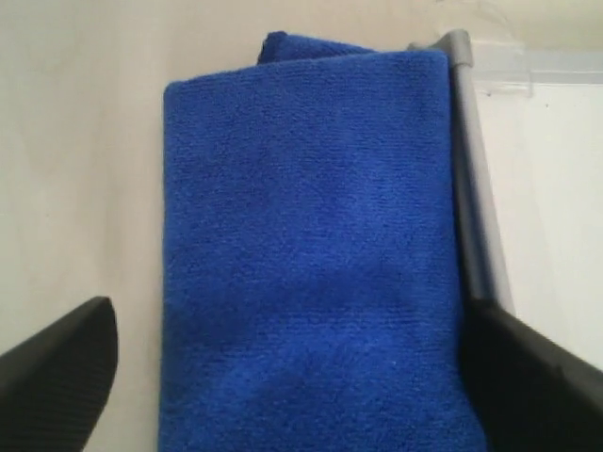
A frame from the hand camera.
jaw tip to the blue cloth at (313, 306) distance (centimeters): 1.1
